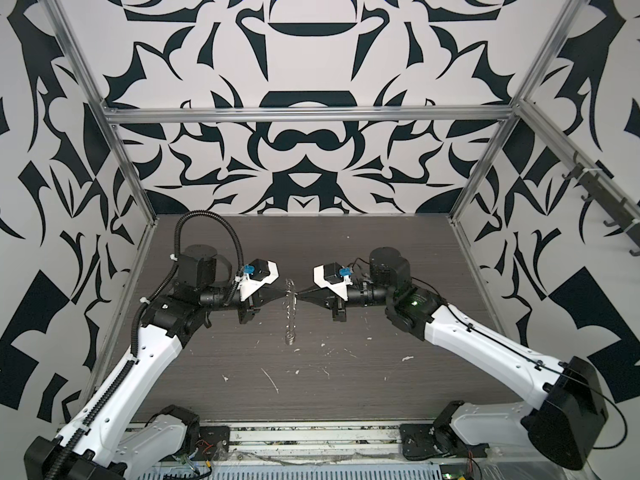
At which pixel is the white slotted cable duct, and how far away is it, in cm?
(246, 475), 71.6 cm
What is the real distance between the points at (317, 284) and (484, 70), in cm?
78.2
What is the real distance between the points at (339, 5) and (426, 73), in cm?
29.8
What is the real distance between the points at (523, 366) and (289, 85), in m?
0.83
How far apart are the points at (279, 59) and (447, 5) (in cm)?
41.6
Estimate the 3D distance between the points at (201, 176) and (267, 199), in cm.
25.1
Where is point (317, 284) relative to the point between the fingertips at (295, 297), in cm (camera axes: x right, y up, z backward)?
3.9, 3.5, 8.7
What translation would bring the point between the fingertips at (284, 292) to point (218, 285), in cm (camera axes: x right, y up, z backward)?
-12.4, 2.3, 7.5
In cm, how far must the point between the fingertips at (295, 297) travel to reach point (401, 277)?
21.8
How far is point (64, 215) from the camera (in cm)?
82.0
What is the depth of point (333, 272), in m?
0.56
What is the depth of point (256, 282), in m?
0.58
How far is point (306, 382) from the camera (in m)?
0.85
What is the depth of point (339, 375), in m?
0.86
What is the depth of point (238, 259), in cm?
56.4
